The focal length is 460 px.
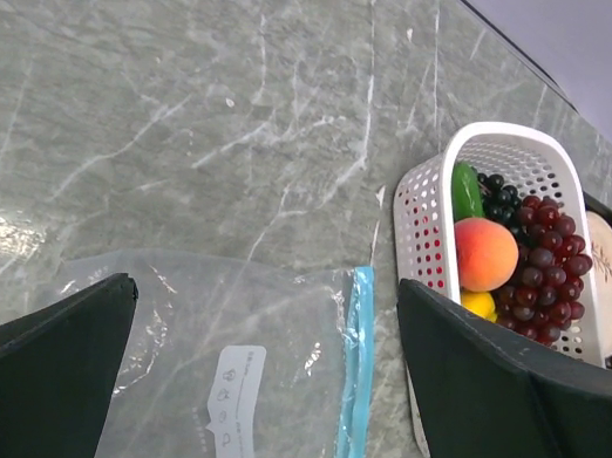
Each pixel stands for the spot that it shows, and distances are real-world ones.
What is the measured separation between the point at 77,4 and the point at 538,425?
36.4cm

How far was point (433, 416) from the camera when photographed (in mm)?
116

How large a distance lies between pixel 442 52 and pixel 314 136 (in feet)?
0.766

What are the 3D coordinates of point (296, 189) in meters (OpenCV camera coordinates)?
(-0.009, -0.035, 0.404)

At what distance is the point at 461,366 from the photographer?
9.8 centimetres

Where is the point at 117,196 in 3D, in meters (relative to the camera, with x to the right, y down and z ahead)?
(-0.132, -0.023, 0.314)

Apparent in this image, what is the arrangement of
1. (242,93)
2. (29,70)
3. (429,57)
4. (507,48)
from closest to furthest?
(29,70), (242,93), (429,57), (507,48)

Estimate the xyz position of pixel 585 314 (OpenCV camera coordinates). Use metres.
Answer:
(0.306, 0.094, 0.512)

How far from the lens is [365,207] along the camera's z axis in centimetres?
44.9

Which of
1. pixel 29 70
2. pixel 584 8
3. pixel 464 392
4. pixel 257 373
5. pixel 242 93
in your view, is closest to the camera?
pixel 464 392

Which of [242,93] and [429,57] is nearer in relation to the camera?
[242,93]

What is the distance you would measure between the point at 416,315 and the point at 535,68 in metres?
0.671

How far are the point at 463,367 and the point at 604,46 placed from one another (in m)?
0.700

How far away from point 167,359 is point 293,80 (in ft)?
0.858

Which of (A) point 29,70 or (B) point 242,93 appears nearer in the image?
(A) point 29,70

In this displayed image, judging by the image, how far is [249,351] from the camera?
1.143 feet

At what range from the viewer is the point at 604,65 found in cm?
65.9

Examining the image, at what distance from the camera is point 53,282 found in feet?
0.933

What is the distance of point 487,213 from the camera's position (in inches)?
19.24

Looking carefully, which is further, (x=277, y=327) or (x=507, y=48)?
(x=507, y=48)

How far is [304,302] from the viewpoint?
0.391 meters

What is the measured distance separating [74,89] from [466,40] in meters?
0.471

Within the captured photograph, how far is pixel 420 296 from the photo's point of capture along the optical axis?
0.422ft
